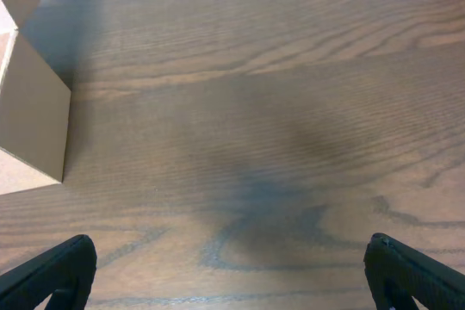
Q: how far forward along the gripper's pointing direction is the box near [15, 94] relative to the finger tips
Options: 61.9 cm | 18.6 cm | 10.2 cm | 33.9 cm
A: 18.6 cm
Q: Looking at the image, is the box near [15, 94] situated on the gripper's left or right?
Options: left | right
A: left
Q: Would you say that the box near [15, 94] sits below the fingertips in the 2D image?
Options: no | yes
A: no
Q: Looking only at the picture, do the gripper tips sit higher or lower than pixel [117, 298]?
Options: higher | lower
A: higher
